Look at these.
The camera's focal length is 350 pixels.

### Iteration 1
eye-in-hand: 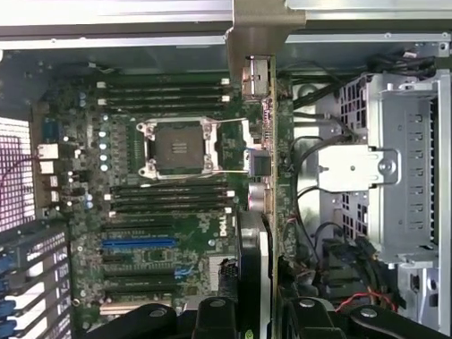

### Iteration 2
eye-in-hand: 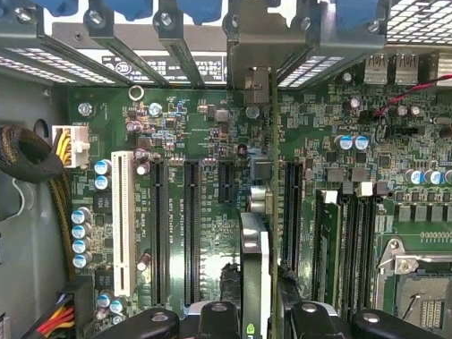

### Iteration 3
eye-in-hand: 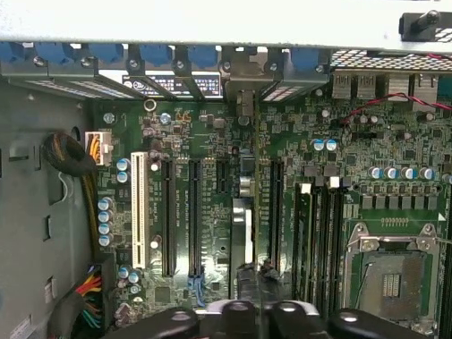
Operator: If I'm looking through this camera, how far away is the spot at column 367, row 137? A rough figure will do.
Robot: About 261 millimetres from the camera.
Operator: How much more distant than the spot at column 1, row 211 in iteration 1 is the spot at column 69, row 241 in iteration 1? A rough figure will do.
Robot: It's 102 millimetres farther away.
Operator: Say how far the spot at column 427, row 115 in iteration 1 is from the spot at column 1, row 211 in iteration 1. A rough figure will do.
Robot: Straight line: 438 millimetres.
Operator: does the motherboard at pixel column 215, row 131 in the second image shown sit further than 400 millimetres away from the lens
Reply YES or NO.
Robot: NO
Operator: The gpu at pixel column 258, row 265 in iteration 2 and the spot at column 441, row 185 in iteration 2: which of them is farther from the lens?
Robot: The spot at column 441, row 185 in iteration 2, by depth.
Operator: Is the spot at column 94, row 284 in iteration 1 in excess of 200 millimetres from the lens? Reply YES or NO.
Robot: YES
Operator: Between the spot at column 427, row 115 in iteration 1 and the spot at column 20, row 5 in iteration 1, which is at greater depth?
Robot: The spot at column 20, row 5 in iteration 1 is the farther one.
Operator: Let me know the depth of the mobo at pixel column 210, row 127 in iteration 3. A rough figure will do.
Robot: Around 265 millimetres.
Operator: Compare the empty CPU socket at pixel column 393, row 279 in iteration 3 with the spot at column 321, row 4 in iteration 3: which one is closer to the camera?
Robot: The spot at column 321, row 4 in iteration 3 is in front.
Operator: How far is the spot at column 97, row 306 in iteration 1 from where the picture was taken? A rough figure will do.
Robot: The spot at column 97, row 306 in iteration 1 sits about 451 millimetres away.
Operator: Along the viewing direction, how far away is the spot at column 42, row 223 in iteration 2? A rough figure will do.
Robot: The depth is 199 millimetres.
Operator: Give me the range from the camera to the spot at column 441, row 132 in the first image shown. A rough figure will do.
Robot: It's about 293 millimetres away.
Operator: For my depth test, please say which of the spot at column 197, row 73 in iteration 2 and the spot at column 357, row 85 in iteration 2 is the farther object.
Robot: The spot at column 357, row 85 in iteration 2 is the farther one.
